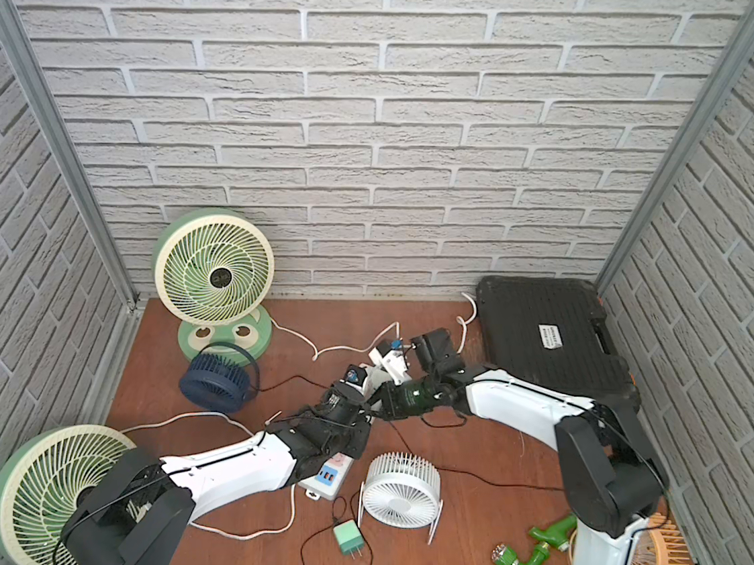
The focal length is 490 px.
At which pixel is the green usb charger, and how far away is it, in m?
(348, 530), 0.850 m
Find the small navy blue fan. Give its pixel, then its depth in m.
(209, 382), 0.922 m
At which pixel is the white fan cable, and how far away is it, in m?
(157, 419), 1.010 m
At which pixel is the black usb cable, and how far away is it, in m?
(333, 527), 0.849 m
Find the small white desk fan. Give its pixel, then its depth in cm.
(402, 489), 78.7 cm
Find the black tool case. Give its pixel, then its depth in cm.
(556, 328), 107.7 cm
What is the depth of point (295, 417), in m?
0.715
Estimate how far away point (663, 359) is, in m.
1.010
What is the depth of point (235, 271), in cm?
94.9
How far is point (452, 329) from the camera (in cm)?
112.3
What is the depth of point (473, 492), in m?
0.912
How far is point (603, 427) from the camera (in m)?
0.568
